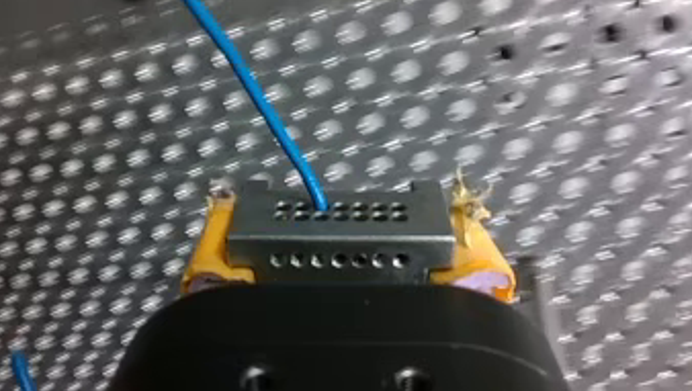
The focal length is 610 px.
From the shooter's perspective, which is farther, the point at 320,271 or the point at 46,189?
the point at 46,189

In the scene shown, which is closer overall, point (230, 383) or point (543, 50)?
point (230, 383)

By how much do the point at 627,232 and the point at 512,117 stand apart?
2.71 inches

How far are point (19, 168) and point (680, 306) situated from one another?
32.7cm

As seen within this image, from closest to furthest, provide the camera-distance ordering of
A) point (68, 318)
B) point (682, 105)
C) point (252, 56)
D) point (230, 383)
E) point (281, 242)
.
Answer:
point (230, 383) → point (281, 242) → point (682, 105) → point (252, 56) → point (68, 318)

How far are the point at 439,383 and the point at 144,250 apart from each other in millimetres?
277

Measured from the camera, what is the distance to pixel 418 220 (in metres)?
0.12

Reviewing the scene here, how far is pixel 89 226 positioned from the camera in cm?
32.6

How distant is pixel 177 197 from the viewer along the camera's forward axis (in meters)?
0.31

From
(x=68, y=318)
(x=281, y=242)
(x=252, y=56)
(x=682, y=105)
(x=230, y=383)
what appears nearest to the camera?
(x=230, y=383)

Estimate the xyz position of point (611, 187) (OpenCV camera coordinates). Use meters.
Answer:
(0.110, -0.003, 0.257)

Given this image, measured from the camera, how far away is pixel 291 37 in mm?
267

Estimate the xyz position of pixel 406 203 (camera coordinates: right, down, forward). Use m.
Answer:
(0.012, 0.002, 0.126)

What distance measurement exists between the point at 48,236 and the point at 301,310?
0.30m

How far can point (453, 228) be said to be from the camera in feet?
0.39

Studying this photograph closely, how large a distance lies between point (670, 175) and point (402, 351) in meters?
0.21

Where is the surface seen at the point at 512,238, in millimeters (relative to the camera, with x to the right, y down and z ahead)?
(74, 19, 274)

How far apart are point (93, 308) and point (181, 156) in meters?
0.11

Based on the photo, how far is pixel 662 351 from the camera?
275mm

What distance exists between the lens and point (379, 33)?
0.846ft

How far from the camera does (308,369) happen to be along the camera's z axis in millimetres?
75

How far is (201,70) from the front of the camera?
0.28 meters

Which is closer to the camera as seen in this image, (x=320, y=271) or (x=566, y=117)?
(x=320, y=271)
